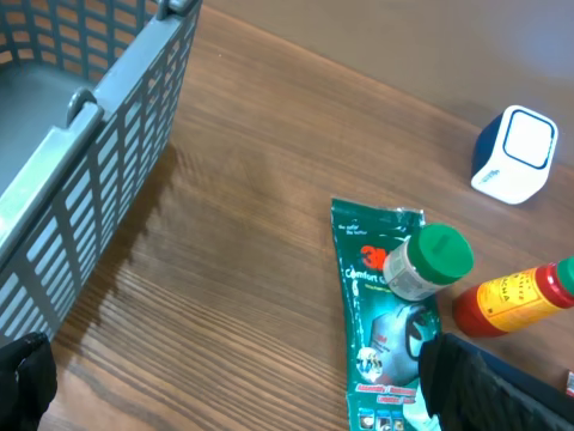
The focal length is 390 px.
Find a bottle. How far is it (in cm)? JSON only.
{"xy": [508, 303], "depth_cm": 41.6}
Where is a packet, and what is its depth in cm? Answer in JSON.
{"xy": [391, 323], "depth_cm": 45.0}
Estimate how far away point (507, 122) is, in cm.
58.5
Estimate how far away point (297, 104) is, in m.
0.62
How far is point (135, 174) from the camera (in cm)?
37.2
